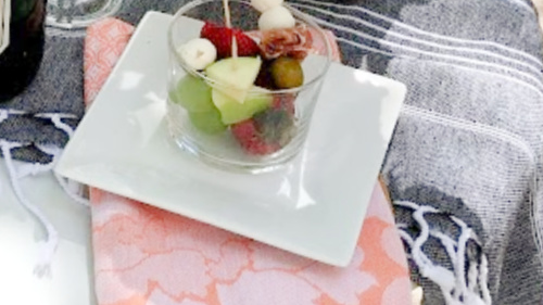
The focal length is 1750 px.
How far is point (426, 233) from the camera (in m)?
0.872
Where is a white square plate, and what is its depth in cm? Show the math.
Pixel: (228, 195)
Opposite edges: (78, 130), (375, 176)
Size in pixels = √((375 - 78)² + (176 - 130)²) = 301 px
Real size ≈ 15.0 cm
Depth = focal length · real size / size in pixels = 1750 · 15.0 / 301 = 87.2 cm
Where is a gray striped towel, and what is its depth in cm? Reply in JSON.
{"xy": [379, 25], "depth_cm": 99.7}
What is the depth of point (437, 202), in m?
0.884
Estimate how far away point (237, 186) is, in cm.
86.7
